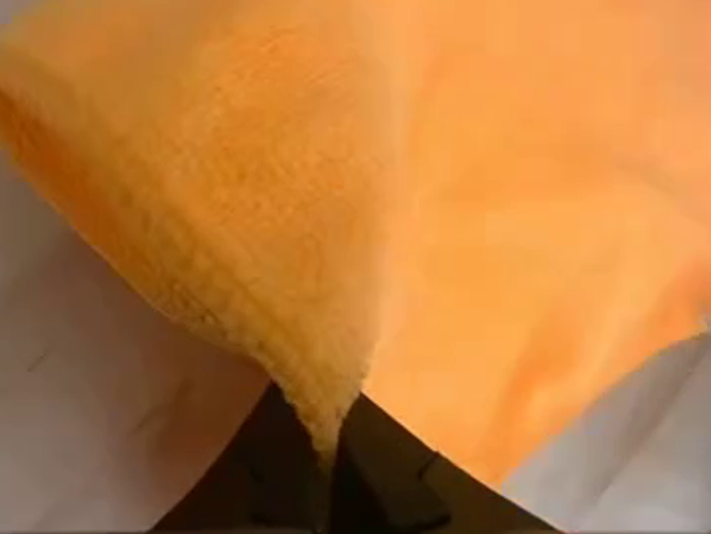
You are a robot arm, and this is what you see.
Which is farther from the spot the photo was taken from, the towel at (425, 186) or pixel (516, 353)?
pixel (516, 353)
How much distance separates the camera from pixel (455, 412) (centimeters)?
20.7 cm
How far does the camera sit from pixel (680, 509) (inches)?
13.5 in
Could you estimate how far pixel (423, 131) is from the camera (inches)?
7.1 in
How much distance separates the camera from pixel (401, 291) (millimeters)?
184 mm
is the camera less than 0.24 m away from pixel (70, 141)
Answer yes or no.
yes
